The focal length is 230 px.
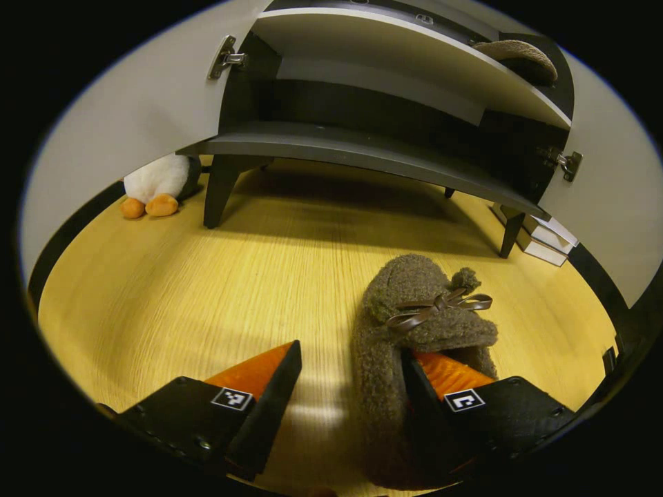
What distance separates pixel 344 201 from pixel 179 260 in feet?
0.863

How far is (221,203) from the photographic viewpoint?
9.72 inches

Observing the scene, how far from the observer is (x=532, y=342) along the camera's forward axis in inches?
6.35

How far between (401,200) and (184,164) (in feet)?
1.292

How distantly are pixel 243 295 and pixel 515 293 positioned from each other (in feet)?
1.155

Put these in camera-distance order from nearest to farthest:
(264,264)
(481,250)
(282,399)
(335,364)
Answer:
(282,399) → (335,364) → (264,264) → (481,250)

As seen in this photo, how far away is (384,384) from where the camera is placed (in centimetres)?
9.5

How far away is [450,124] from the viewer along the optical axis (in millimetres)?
375

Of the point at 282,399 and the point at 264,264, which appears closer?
the point at 282,399

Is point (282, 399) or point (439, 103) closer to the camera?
point (282, 399)

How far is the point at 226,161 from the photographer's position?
21.4 cm

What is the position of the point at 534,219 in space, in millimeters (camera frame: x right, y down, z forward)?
(435, -74, 322)

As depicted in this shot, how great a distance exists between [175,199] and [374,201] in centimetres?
33.8

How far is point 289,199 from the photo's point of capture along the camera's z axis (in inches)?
13.16

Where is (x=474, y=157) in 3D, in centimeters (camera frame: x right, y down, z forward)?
(33.4, -25.1, 40.4)

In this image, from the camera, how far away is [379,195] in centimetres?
40.6

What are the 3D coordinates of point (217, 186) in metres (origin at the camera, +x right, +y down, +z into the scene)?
(-0.139, -0.083, 0.232)

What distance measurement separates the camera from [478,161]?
0.393 meters

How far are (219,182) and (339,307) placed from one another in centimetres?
20.8

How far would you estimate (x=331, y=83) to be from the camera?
1.079 ft

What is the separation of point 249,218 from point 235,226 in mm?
26

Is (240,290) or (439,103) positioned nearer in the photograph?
(240,290)

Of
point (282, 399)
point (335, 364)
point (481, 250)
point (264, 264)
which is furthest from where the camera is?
point (481, 250)
